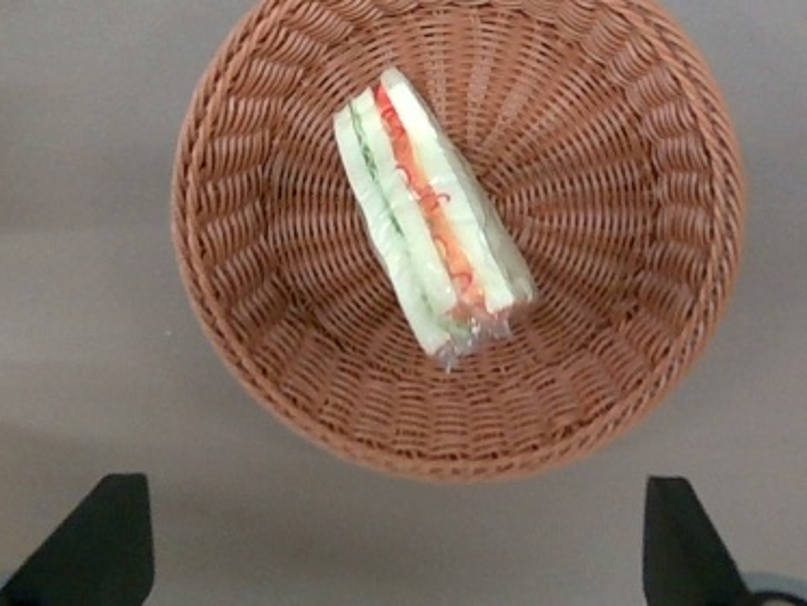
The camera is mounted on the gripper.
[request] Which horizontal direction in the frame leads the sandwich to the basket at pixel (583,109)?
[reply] right
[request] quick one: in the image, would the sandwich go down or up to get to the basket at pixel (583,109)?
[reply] up
